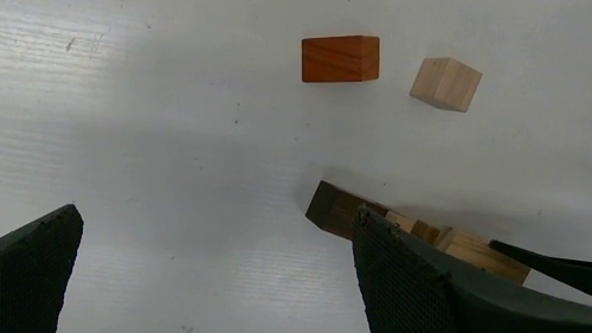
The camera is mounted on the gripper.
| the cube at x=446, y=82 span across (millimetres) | 39 |
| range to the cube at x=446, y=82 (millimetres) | 315 |
